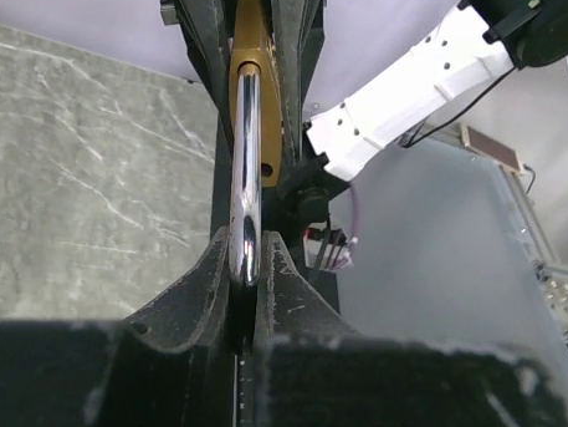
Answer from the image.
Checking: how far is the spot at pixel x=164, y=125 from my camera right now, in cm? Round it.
Around 65 cm.
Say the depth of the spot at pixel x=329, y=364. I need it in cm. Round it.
I'd say 3 cm.
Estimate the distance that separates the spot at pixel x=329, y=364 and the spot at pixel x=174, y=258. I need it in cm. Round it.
Just about 52 cm.
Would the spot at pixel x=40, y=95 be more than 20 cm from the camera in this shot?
Yes.
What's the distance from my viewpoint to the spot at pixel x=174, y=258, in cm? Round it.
Depth: 53 cm.
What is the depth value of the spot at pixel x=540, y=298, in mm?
About 765 mm from the camera.
